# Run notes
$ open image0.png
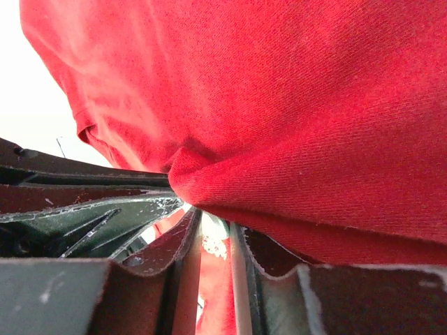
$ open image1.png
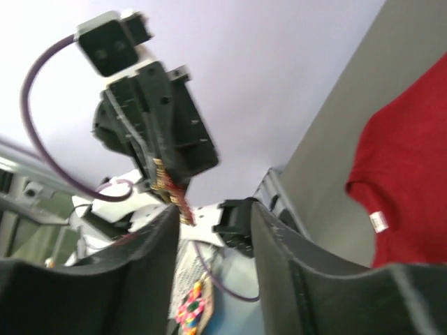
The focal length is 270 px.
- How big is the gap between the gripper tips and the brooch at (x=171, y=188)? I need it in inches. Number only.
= 1.2
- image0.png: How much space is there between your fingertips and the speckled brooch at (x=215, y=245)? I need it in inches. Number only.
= 1.7
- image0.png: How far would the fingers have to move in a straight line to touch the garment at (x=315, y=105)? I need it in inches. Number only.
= 3.2
